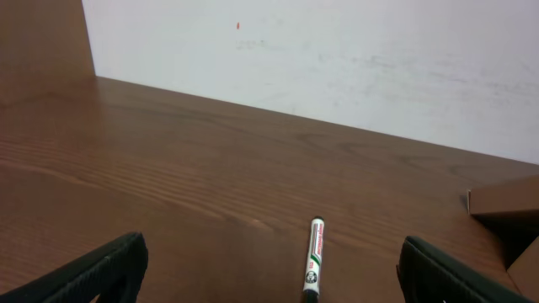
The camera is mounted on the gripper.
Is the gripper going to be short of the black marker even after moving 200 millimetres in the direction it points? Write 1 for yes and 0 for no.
0
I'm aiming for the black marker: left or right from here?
right
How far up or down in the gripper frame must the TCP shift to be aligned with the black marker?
down by 151 millimetres
